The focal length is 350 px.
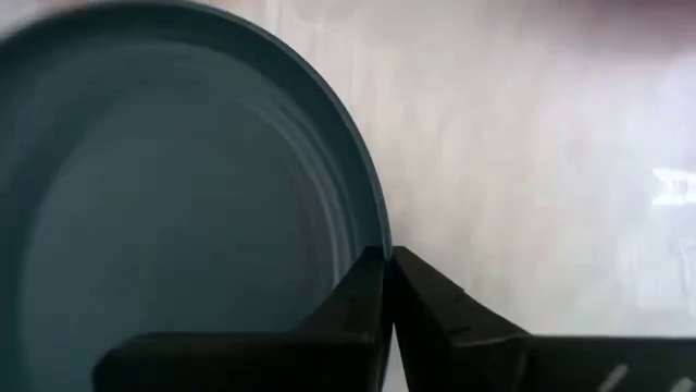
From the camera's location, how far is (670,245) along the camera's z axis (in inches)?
5.74

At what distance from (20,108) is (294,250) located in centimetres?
12.2

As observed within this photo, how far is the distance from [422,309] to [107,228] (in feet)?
0.421

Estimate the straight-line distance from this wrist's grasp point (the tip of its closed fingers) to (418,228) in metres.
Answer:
0.045

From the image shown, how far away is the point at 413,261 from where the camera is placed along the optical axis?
0.303 feet

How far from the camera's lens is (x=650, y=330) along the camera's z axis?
141mm

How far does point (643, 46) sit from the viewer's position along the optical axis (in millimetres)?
159

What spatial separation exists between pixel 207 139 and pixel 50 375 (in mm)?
109

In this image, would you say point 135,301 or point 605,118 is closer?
point 135,301

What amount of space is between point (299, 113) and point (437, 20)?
86mm

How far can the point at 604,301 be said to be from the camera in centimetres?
14.3

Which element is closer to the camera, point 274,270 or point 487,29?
point 274,270

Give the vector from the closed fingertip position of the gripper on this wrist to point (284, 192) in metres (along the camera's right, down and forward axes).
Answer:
(-0.035, -0.022, 0.020)

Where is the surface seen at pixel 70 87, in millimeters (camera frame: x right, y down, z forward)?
(-111, -44, 138)

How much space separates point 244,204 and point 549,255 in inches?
4.96

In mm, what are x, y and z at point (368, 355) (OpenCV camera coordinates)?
(2, 16, 36)

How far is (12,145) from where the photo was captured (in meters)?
0.137

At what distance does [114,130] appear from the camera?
137mm

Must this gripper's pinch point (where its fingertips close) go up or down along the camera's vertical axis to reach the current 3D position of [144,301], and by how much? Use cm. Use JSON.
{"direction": "down", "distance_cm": 2.0}

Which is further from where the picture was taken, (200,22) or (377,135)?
(377,135)

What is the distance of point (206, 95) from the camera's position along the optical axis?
13.4 centimetres

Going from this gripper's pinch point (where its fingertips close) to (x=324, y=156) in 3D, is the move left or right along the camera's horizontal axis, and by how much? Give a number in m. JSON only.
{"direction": "left", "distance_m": 0.020}

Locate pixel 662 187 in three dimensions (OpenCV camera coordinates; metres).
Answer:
(0.134, -0.005, 0.149)

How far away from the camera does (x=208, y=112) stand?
0.439 feet

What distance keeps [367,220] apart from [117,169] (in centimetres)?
10.0
